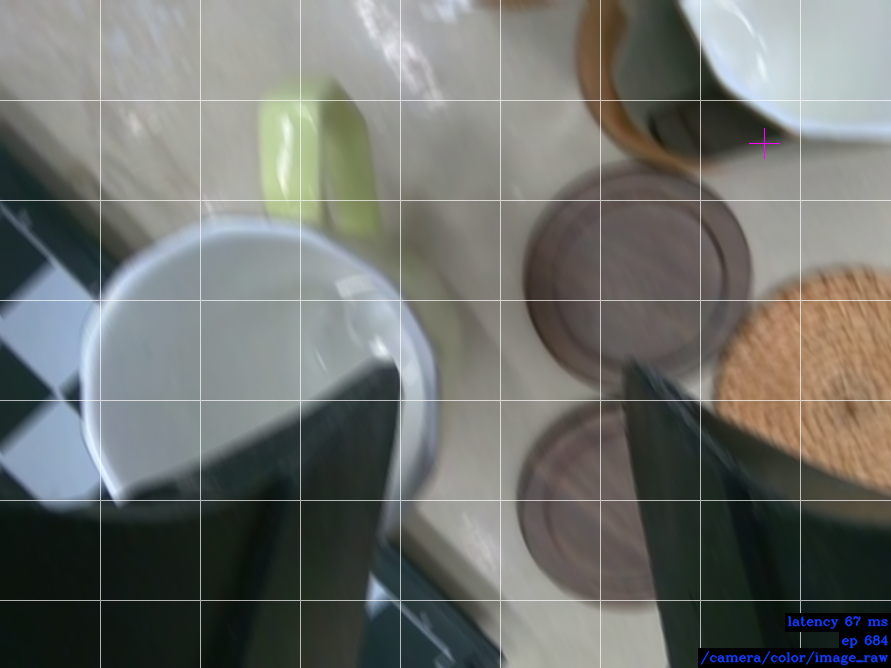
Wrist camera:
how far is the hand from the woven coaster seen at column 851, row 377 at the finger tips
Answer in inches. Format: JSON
{"estimate_in": 6.8}
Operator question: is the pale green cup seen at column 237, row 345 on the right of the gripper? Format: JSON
{"estimate": false}
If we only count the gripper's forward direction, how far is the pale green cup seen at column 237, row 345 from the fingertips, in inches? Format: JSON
{"estimate_in": 0.8}
